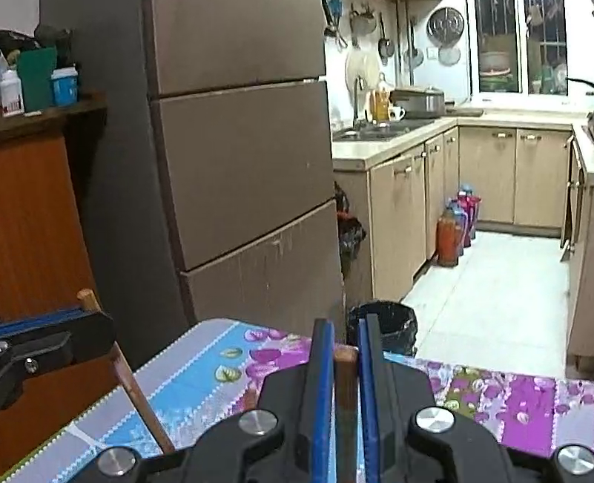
I'd like the distance from the camera to pixel 348,15. A rough figure will do.
8 feet, roughly.
Tell me the distance from the viewpoint to pixel 471,64. A rough figure will do.
It's about 10 feet away.
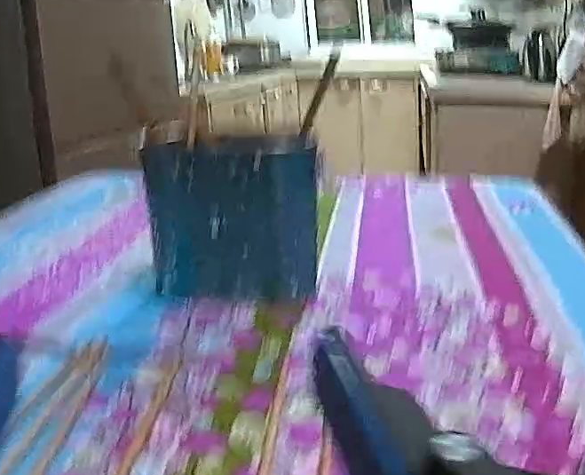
I'd like the distance from the camera to pixel 103,90. A rough figure will do.
4 feet, roughly.
Tell me the distance from the viewpoint to pixel 271,47. A rough figure will do.
It's about 10 feet away.
